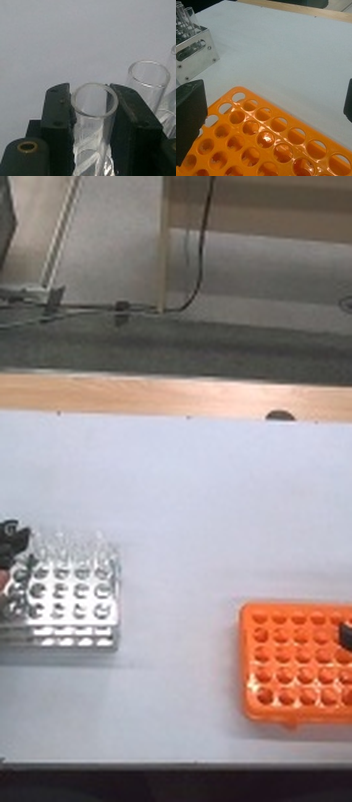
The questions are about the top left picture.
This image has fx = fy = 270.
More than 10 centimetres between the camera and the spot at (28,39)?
yes

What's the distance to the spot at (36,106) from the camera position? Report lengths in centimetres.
22.3 centimetres

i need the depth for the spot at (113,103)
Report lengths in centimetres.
8.9 centimetres

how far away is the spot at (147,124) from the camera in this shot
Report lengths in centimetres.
8.0 centimetres

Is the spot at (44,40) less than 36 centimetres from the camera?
yes

